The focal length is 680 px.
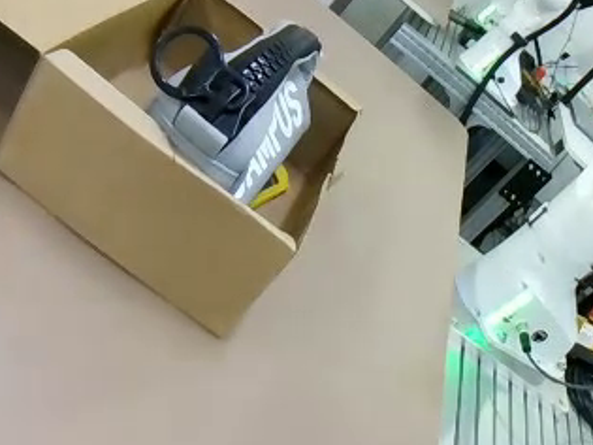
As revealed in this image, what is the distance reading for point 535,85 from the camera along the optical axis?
6.899 ft

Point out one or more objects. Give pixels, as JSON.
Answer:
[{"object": "knife", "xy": [275, 178]}]

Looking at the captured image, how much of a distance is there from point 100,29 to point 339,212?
0.277 metres

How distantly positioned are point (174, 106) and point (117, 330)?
128mm

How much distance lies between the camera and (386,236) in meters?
0.630

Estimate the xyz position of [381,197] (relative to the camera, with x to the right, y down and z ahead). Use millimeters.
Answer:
(84, -26, 677)

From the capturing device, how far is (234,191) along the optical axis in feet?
1.265

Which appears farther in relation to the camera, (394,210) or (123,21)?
(394,210)

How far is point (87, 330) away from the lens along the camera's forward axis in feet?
1.196

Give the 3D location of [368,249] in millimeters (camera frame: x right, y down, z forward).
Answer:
(63, 24, 598)

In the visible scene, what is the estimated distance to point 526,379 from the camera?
2.880 feet

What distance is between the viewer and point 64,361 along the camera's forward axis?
1.124ft

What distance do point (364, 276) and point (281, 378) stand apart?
16.4cm

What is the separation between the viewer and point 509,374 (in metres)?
0.871

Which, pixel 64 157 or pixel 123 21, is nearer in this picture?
pixel 64 157

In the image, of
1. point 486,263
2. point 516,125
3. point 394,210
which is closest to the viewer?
point 394,210

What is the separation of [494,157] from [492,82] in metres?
0.372

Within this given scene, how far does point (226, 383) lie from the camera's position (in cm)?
39.9
